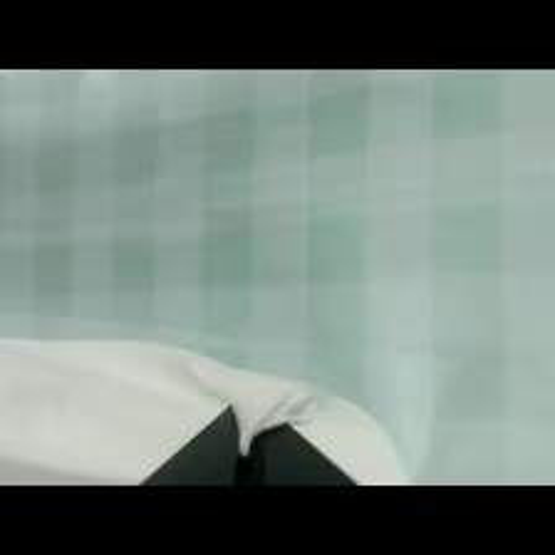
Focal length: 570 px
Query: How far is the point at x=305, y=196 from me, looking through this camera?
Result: 38.8 centimetres.
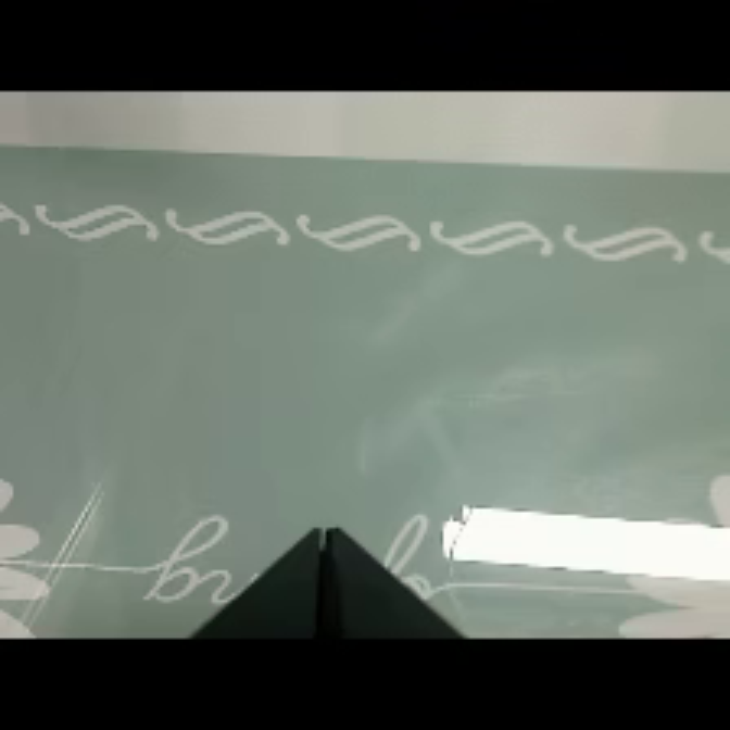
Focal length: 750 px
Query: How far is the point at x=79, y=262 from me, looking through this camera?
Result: 22.1 centimetres.
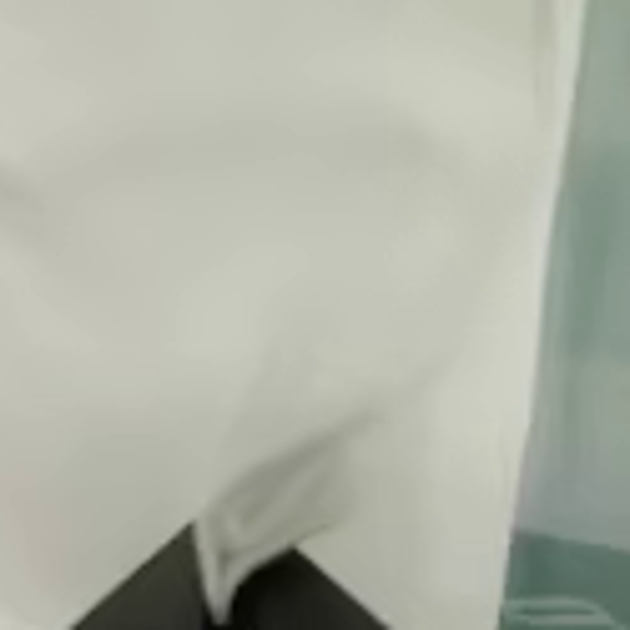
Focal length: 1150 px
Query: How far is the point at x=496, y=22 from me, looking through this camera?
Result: 19.6 centimetres.
